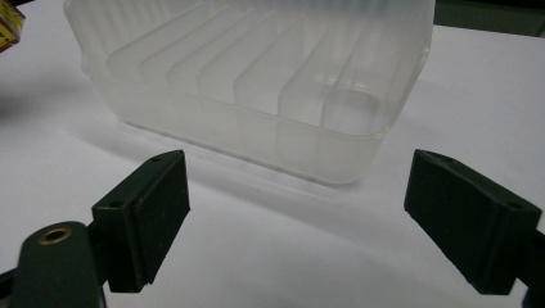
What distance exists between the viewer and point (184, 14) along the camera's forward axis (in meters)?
0.248

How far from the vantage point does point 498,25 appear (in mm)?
1337

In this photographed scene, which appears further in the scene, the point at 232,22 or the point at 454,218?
the point at 232,22

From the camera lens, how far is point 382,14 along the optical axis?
221 millimetres

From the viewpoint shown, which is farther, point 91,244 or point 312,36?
point 312,36

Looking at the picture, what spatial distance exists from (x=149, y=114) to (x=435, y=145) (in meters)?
0.218

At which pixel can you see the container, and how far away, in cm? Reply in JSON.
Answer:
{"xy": [257, 82], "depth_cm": 19.2}

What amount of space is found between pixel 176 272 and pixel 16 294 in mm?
111

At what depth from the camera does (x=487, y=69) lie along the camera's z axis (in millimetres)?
293

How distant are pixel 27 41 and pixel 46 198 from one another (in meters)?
0.300

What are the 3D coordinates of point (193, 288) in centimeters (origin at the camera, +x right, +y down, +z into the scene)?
(-4.0, 6.9, 14.3)

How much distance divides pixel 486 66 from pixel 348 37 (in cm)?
17.5

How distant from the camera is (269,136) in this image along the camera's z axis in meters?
0.170

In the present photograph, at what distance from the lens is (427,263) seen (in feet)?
0.493

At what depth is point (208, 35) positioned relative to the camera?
0.236m

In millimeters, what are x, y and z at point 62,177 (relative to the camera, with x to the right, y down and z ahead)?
(-149, 17, 196)

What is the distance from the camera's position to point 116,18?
0.738 feet

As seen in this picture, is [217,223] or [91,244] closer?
[91,244]
